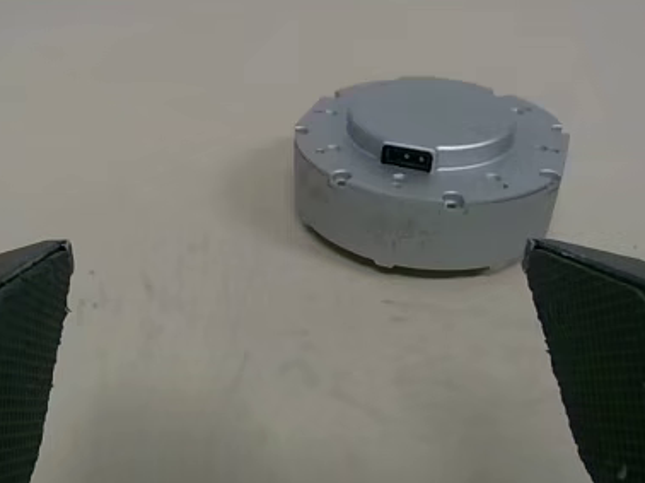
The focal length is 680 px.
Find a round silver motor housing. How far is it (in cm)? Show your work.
Position in the image: (420, 173)
Edge pixels: (293, 165), (561, 182)
Apparent size = sqrt((561 - 293)**2 + (182 - 165)**2) = 269 px
Actual size ~ 7.7 cm
Depth = focal length * actual size / apparent size = 680 * 7.7 / 269 = 19.5 cm
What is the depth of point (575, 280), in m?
0.088
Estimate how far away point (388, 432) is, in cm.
15.2
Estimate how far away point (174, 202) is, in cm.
23.6
